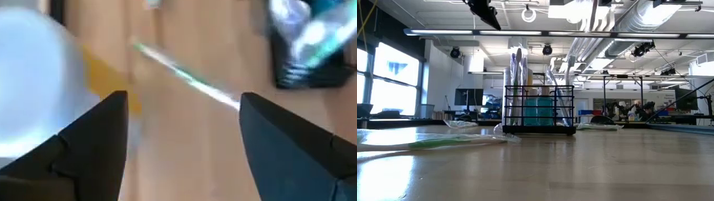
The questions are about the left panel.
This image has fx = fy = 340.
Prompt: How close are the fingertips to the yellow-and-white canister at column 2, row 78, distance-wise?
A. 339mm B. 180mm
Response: B

